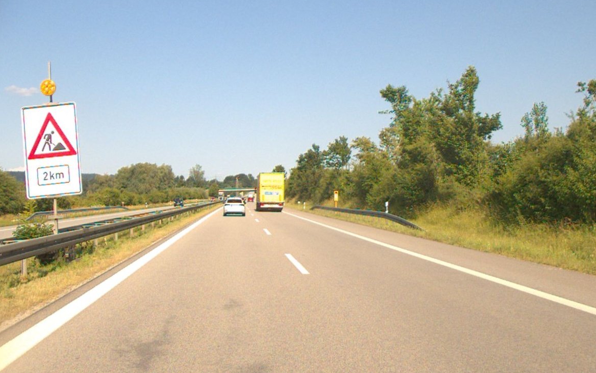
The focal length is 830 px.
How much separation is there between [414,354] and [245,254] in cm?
1370

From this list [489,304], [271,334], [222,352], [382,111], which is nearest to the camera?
[222,352]

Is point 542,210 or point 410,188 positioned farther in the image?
point 410,188

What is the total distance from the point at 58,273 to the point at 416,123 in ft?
147

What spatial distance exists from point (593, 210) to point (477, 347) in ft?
71.6

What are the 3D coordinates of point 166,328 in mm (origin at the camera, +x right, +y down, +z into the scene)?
(-1521, 1563, 9495)

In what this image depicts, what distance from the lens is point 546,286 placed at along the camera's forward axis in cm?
1484

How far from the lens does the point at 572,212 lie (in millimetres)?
30719

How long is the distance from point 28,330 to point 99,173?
32.1 ft

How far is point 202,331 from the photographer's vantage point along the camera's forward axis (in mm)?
9310

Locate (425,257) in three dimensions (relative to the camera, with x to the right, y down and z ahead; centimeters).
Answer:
(326, 174, 2145)

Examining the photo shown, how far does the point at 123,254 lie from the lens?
68.2ft

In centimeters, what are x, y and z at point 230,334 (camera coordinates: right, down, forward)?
(-74, 155, 905)

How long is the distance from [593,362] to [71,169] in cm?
1326

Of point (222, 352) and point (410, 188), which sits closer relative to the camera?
point (222, 352)

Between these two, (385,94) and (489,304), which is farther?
(385,94)

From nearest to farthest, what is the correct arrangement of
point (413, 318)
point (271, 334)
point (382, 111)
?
point (271, 334) < point (413, 318) < point (382, 111)

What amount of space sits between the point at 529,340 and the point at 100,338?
4.54m

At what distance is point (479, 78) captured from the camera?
49457 millimetres

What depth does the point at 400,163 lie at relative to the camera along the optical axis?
202 ft

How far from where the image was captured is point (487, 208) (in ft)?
134

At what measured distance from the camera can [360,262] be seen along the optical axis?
767 inches

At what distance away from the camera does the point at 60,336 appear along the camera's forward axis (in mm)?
8835
